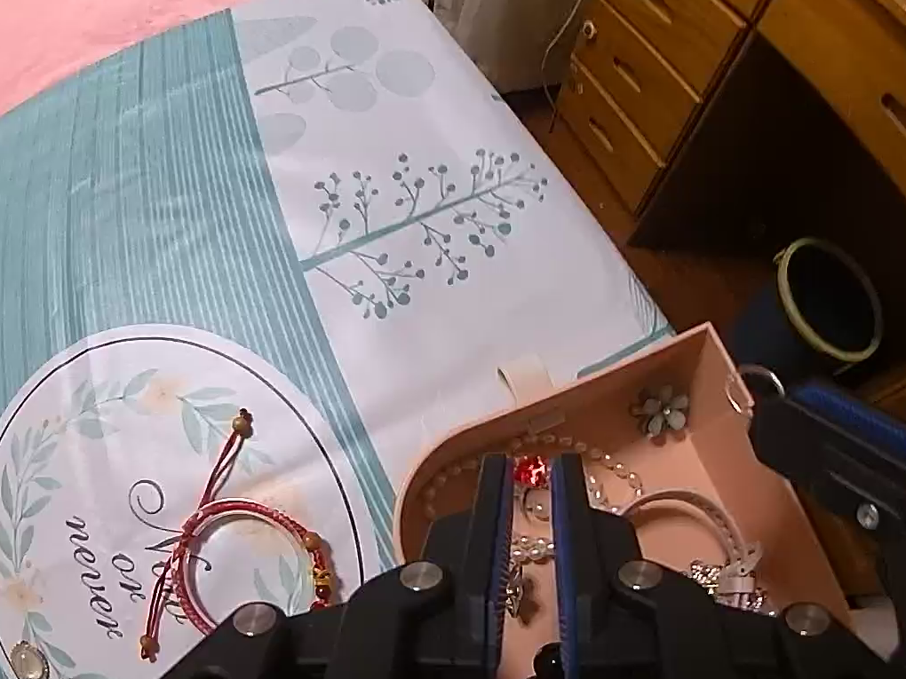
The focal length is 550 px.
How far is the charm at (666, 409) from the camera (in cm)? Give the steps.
Physical size: about 2.3 cm
Endpoints: (638, 419), (689, 401)
Apparent size = sqrt((689 - 638)^2 + (419 - 401)^2) = 54 px
Depth = focal length * physical size / apparent size = 550 * 2.3 / 54 = 23.4 cm
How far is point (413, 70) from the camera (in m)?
0.298
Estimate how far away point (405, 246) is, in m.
0.243
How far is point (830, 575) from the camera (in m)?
0.162
